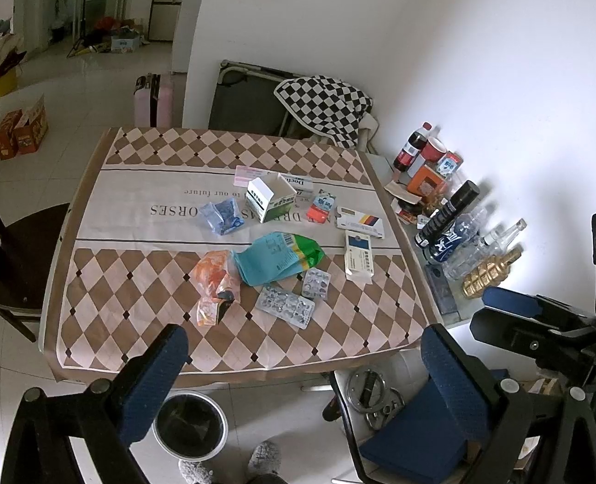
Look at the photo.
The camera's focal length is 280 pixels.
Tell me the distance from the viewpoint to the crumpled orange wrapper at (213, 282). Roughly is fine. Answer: 48 cm
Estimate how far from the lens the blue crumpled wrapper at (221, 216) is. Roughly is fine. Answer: 60 cm
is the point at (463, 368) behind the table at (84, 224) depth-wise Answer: No
